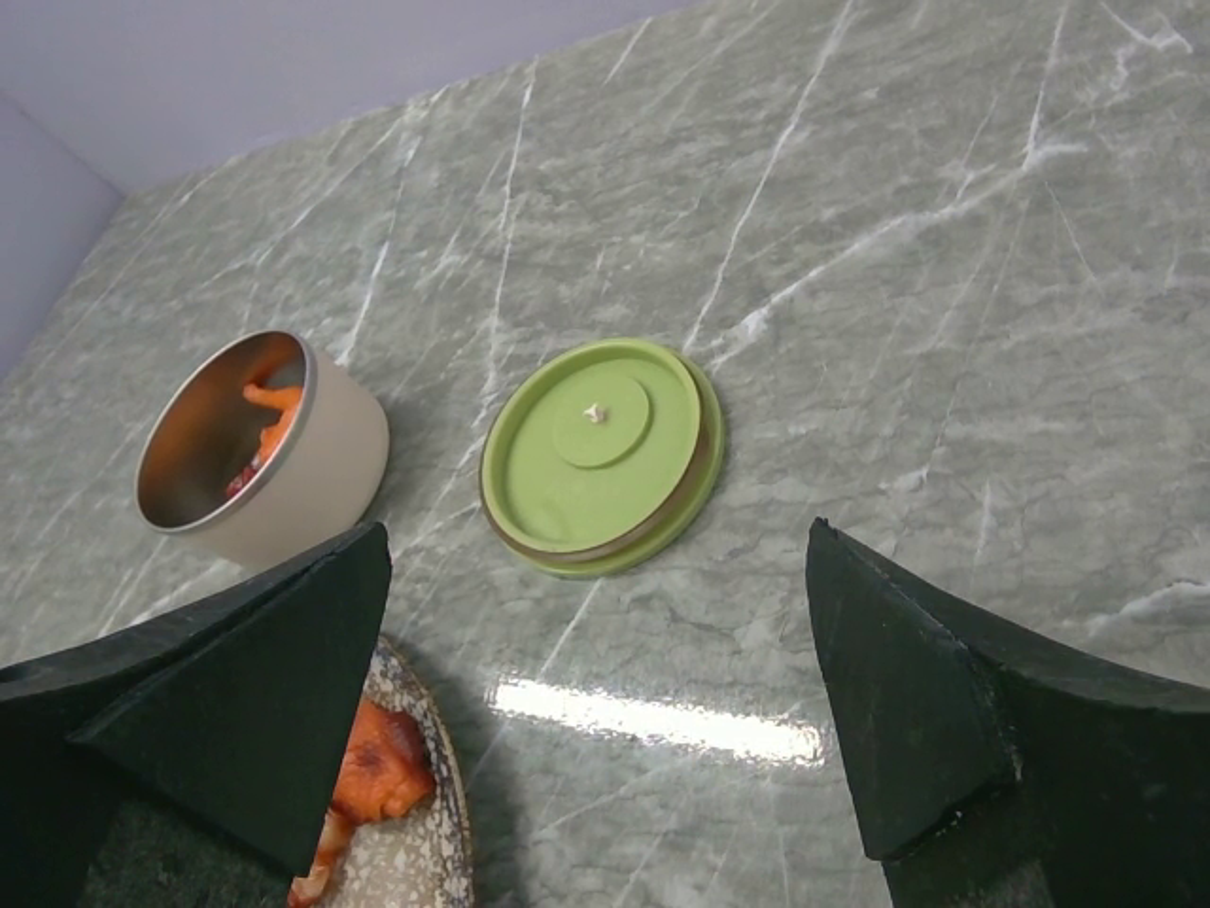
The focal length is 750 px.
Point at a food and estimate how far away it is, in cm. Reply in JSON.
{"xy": [384, 780], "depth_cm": 26.9}
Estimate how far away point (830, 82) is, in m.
0.387
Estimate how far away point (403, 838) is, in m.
0.274
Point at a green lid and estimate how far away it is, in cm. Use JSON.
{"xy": [602, 453], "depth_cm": 31.7}
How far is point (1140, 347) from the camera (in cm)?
25.3
